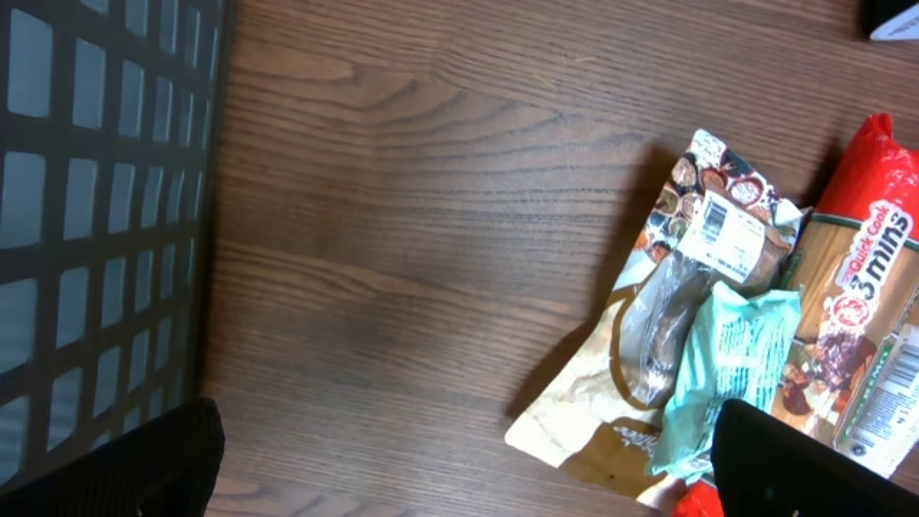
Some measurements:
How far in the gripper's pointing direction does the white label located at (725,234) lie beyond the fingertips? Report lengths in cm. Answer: 17.8 cm in the pointing direction.
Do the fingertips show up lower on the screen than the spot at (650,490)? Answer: No.
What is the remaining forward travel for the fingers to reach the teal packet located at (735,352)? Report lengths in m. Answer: Looks like 0.143 m.
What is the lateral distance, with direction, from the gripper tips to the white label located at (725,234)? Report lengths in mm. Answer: I'd say 154 mm right.
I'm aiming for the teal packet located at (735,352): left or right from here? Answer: right
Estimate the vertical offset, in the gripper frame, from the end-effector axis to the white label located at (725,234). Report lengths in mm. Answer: Shift 33 mm down.
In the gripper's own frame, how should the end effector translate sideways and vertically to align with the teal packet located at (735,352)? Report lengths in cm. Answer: Shift 15.6 cm right and 9.1 cm down.
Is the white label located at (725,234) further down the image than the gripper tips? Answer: No.
